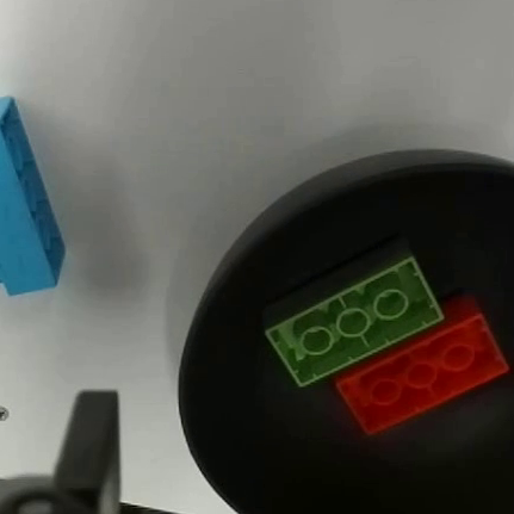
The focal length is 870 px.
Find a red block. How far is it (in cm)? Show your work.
Position in the image: (426, 375)
Opposite edges: (350, 412), (490, 329)
Span in pixels = sqrt((490 - 350)^2 + (412 - 329)^2) = 163 px
True span ≈ 6.5 cm
Depth = focal length * true span / span in pixels = 870 * 6.5 / 163 = 34.7 cm
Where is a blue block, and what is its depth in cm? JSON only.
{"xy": [6, 197], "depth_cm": 30.6}
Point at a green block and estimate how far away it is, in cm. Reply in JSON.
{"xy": [355, 321], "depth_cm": 34.6}
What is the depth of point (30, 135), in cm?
32.5
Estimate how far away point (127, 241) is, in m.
0.35
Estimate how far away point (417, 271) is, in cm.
33.3
